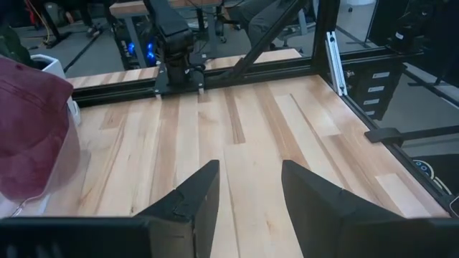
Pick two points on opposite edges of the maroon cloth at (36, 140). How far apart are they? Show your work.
Real size ≈ 19.8 cm
Endpoints: (36, 69), (36, 196)
Size in the image = 196 - 69 = 127 px
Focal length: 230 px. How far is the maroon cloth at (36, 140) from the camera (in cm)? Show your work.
Depth = focal length × real size / size in the image = 230 × 19.8 / 127 = 35.9 cm
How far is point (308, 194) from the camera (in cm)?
7.8
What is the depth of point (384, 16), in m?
2.368
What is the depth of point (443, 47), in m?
1.984
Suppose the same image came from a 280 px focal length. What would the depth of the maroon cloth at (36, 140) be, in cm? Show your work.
Depth = focal length × real size / size in the image = 280 × 19.8 / 127 = 43.7 cm
